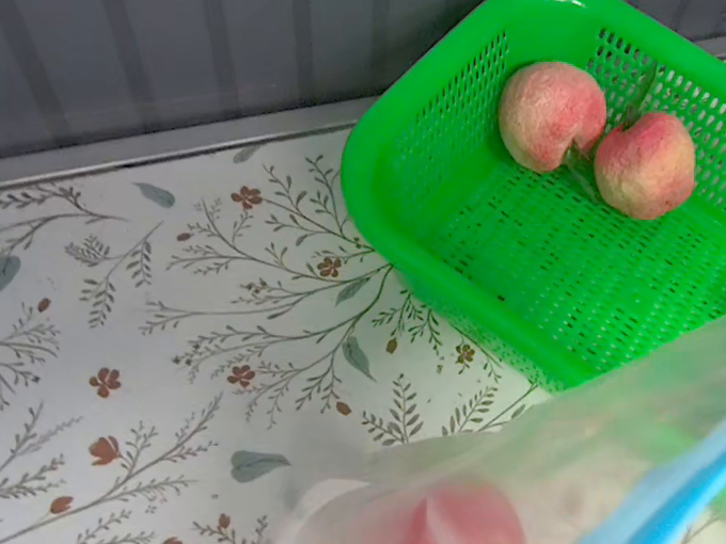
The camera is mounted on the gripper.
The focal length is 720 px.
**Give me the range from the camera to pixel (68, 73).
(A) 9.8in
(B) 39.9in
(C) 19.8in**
C

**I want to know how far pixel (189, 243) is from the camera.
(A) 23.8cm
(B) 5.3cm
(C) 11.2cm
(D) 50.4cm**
D

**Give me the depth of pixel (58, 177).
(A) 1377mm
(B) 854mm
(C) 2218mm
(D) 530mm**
D

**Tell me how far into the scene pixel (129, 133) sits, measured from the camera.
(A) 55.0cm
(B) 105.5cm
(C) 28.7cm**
A

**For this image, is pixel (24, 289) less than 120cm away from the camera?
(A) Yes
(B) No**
A

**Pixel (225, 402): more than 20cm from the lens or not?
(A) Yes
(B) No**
A

